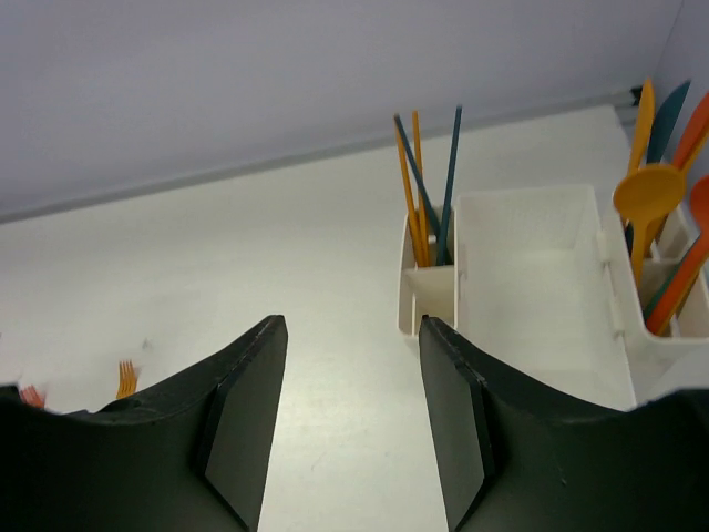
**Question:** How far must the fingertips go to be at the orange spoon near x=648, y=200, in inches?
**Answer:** 9.8in

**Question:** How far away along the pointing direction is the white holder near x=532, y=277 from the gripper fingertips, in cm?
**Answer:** 20.9cm

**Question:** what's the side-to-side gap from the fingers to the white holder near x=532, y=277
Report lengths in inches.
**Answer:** 7.5in to the right

